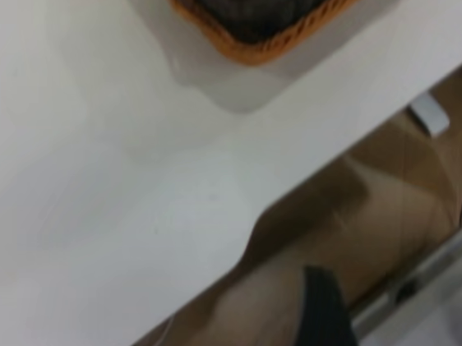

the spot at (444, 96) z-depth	51.2 inches
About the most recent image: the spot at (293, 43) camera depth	17.0 inches
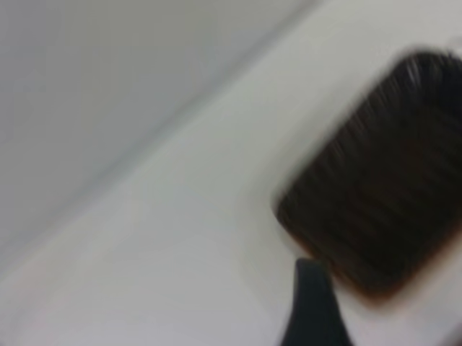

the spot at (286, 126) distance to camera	29.7 inches
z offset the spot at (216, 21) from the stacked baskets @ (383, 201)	4.3 inches
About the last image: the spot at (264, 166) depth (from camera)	29.0 inches
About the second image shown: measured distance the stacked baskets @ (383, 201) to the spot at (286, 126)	8.5 inches
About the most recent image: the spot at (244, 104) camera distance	31.1 inches
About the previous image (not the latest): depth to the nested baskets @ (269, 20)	16.3 inches
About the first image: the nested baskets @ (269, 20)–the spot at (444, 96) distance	40.5 inches
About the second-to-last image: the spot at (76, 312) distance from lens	16.8 inches
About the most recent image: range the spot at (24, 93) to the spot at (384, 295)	21.6 inches
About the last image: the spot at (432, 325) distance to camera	23.4 inches
